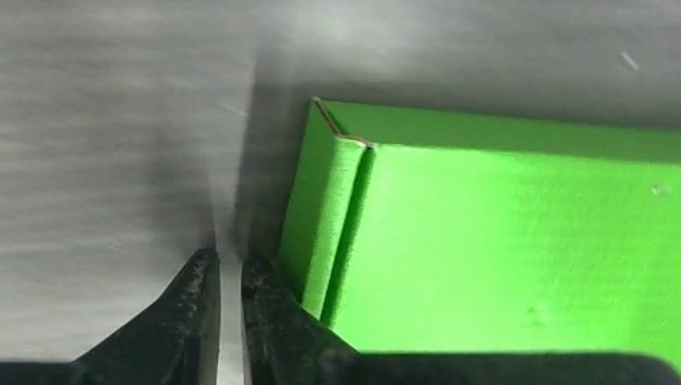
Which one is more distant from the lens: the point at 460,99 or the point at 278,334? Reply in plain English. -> The more distant is the point at 460,99.
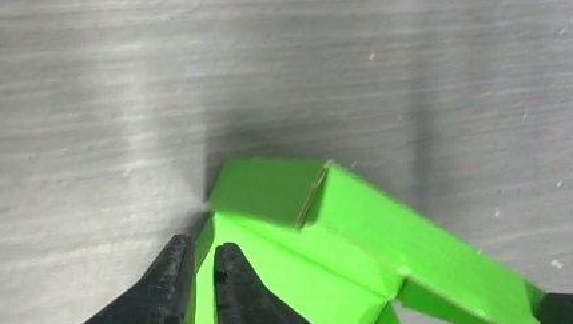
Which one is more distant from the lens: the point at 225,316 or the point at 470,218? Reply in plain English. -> The more distant is the point at 470,218.
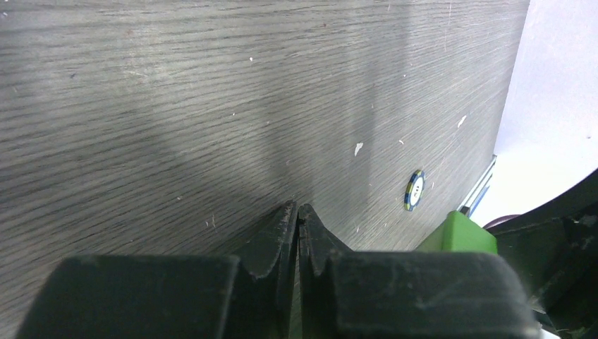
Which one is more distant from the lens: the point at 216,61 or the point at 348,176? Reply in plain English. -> The more distant is the point at 348,176.
